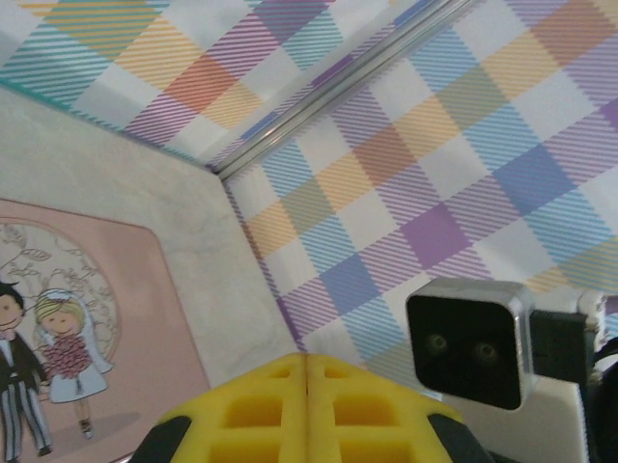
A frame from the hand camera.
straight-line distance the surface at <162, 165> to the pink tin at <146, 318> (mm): 377
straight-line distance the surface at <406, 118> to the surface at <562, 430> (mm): 639
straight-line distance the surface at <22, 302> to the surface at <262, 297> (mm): 453
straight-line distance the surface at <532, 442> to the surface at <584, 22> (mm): 716
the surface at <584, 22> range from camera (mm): 599
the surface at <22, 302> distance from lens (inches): 8
